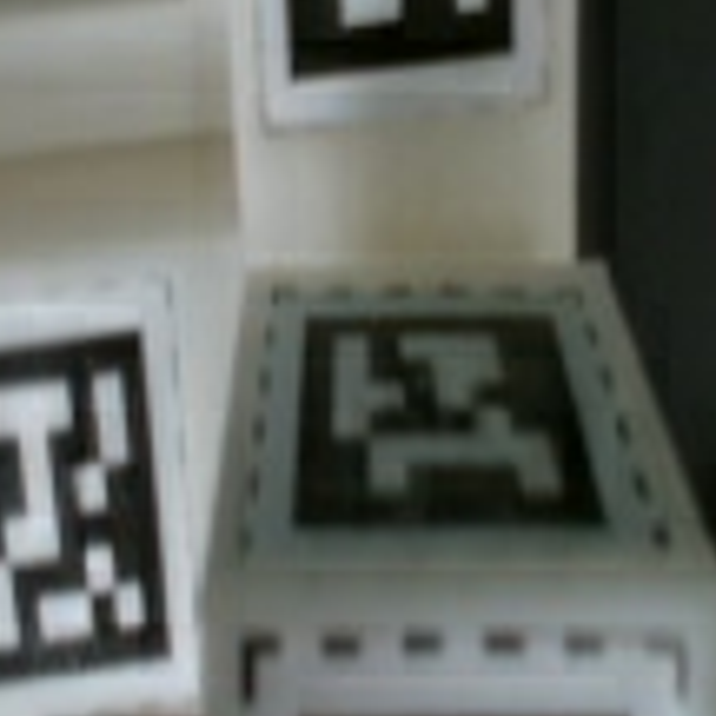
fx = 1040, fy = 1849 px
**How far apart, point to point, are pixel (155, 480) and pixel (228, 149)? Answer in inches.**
It's about 0.8 in.

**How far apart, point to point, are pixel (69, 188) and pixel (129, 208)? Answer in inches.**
It's about 0.3 in.

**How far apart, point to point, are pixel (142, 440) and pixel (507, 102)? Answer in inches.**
It's about 1.7 in.

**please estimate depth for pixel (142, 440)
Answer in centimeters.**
Estimated at 11.2 cm.

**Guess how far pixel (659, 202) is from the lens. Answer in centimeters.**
Looks like 19.8 cm.

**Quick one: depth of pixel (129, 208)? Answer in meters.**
That's 0.110 m.

